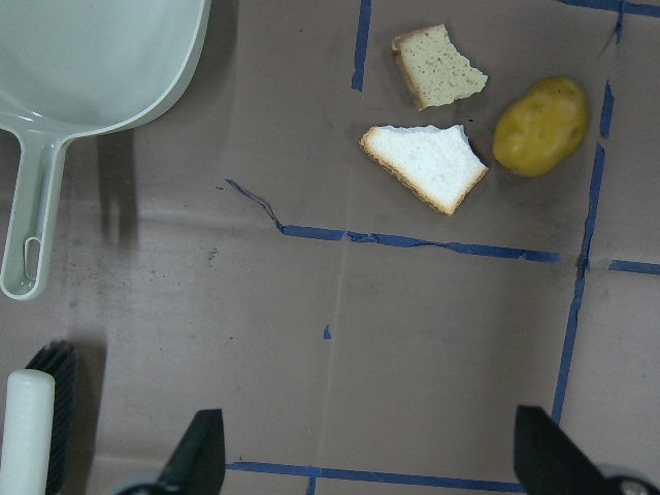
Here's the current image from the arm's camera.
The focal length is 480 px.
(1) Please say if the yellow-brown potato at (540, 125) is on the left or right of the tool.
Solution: Right.
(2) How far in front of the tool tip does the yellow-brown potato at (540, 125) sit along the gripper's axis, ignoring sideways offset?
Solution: Approx. 25.9 cm.
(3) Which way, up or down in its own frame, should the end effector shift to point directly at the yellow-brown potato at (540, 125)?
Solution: Up.
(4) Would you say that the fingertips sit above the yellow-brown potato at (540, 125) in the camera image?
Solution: No.
